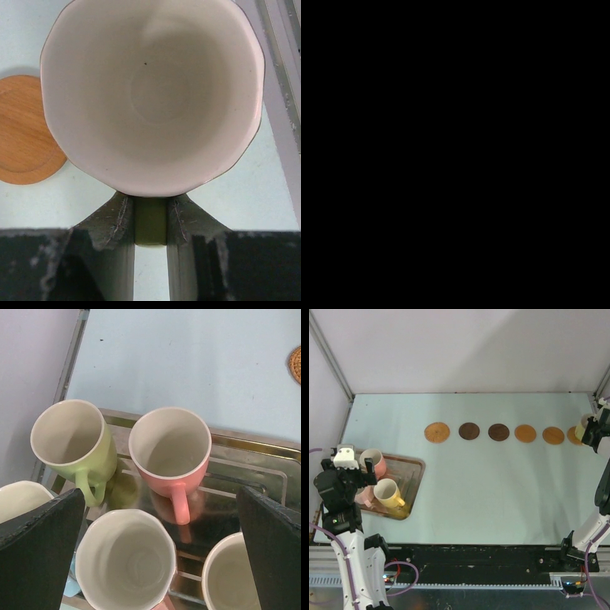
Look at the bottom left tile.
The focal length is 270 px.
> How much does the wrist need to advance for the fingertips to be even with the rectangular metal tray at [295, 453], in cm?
15.2cm
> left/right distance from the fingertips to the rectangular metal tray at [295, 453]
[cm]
right 17.8cm
